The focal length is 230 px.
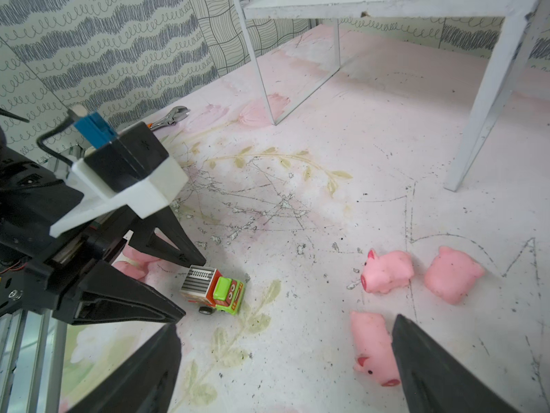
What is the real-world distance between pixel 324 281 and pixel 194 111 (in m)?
0.468

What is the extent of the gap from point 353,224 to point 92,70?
25.00 inches

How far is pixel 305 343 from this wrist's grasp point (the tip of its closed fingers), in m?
0.123

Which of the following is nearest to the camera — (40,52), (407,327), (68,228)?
(407,327)

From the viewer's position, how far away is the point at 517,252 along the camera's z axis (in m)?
0.195

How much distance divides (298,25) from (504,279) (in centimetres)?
76.7

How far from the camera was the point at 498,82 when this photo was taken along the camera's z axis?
0.520 ft

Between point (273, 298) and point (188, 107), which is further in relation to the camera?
point (188, 107)

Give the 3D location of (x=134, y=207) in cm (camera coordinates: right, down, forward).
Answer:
(-8.6, 0.1, 14.5)

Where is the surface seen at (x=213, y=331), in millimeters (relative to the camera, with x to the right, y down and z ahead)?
(-59, 113, 229)

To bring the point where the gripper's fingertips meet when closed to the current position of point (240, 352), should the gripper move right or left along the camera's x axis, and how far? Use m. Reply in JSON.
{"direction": "left", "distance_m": 0.035}

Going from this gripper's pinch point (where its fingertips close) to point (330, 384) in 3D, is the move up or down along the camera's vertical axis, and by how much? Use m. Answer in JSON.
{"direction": "down", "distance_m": 0.080}

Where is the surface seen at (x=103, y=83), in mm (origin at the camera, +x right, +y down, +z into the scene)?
(-395, -264, 544)

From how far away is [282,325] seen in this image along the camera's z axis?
21.4cm

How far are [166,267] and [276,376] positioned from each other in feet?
0.574

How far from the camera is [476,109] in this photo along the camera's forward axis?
0.585ft

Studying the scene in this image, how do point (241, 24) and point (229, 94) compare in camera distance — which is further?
point (229, 94)

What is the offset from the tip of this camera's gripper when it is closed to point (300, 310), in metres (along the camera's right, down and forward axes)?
(0.020, 0.042, 0.121)

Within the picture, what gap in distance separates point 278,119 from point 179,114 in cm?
24.8

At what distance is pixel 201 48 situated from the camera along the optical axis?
1.965 ft

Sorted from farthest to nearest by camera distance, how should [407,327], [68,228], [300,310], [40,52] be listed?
[40,52], [300,310], [68,228], [407,327]

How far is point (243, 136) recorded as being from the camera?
417 mm

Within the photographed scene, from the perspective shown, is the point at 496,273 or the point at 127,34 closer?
the point at 496,273

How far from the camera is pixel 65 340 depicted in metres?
0.268

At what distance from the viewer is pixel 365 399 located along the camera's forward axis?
0.169 meters

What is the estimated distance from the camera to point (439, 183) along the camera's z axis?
0.840 feet

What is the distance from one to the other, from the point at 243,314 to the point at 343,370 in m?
0.100
